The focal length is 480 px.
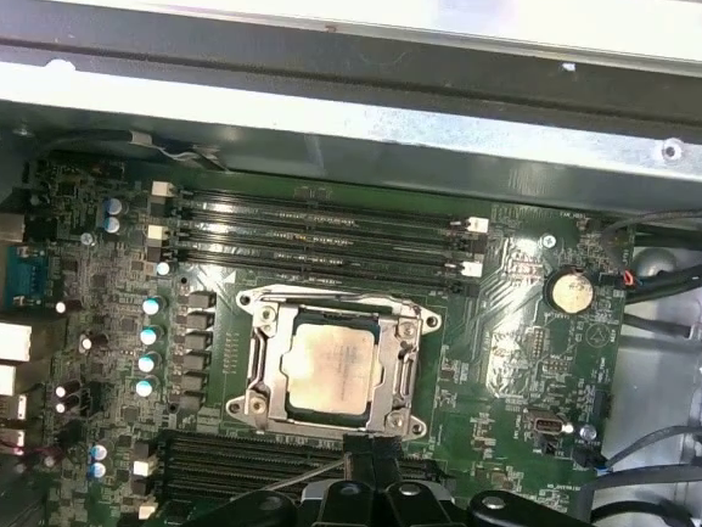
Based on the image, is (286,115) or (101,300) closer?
(286,115)

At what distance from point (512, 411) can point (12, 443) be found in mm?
253

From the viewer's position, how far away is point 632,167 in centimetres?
9.3

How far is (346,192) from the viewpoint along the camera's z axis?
242 millimetres

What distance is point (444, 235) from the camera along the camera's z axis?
0.791 ft

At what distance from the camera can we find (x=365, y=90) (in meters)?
0.091

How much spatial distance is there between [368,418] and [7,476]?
18.8 centimetres

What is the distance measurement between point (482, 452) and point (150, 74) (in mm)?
235

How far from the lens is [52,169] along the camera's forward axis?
0.790 ft

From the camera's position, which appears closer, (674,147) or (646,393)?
(674,147)

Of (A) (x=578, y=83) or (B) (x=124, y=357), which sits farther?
(B) (x=124, y=357)

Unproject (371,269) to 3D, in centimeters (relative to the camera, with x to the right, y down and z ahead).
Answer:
(1.0, 0.3, 24.3)

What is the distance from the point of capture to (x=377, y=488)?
11.7 centimetres

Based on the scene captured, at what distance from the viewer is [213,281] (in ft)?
0.801

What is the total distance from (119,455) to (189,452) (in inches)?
1.51

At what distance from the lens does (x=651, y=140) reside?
0.302 feet

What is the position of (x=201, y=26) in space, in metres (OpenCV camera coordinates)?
(-0.028, -0.044, 0.089)

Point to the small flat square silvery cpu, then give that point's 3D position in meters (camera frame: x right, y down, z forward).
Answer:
(330, 368), at (-0.010, 0.052, 0.239)
